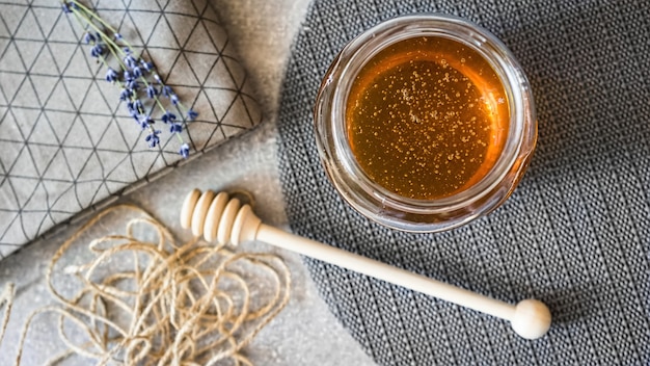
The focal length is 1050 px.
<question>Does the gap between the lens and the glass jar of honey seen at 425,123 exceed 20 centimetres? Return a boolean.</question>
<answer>true</answer>
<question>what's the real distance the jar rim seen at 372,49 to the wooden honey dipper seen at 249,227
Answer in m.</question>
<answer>0.092 metres</answer>
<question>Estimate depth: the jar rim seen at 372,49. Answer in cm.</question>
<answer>38.6 centimetres</answer>
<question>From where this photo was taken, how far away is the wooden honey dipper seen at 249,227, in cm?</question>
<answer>42.7 centimetres</answer>
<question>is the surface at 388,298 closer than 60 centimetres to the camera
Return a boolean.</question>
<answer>true</answer>
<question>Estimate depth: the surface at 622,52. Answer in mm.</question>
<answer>417 millimetres</answer>
